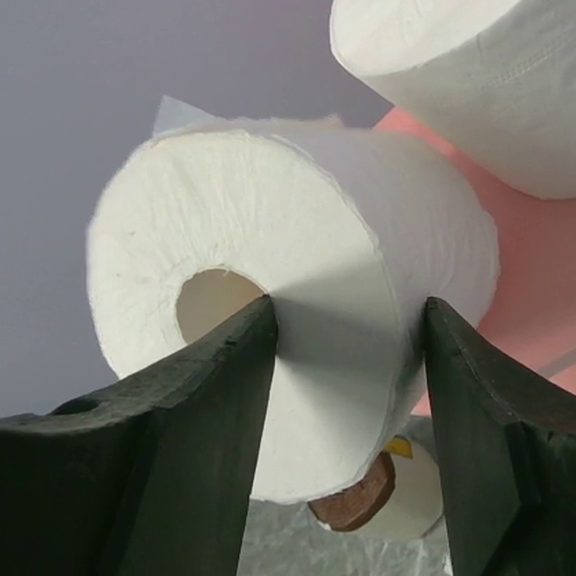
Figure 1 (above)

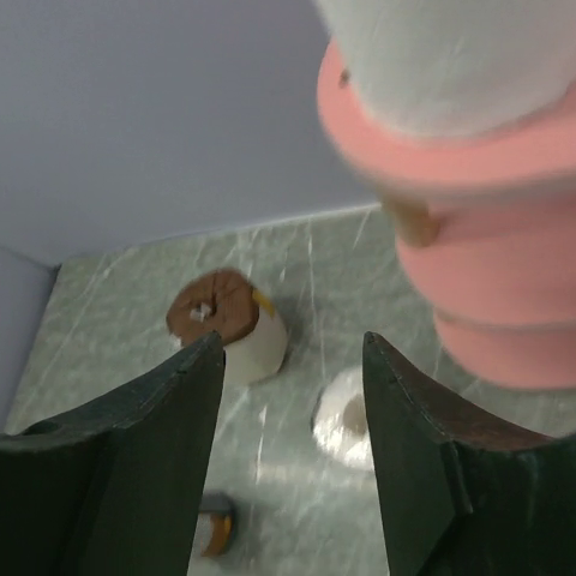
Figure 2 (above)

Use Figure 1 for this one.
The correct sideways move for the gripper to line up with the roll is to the right.
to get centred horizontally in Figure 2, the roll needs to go left.
